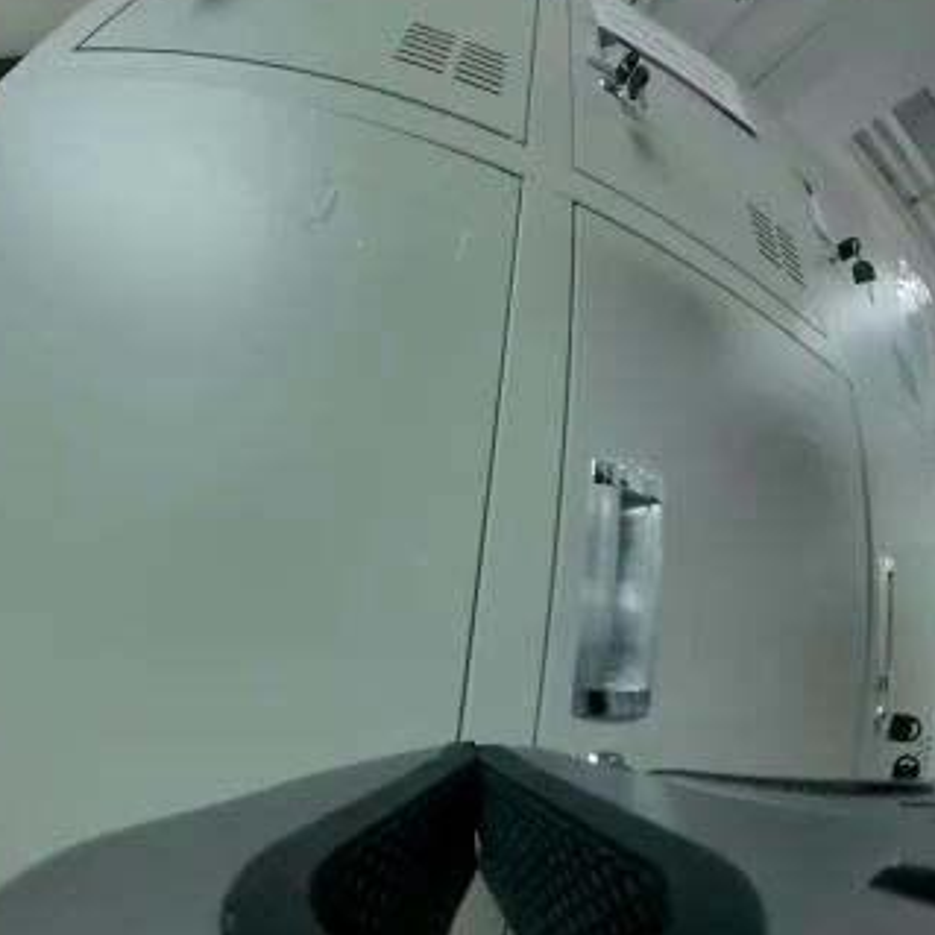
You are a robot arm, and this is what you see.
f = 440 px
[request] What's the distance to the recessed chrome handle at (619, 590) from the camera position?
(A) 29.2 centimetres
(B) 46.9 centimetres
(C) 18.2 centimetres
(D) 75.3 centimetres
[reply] C
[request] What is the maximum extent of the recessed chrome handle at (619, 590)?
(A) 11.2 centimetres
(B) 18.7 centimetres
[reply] A
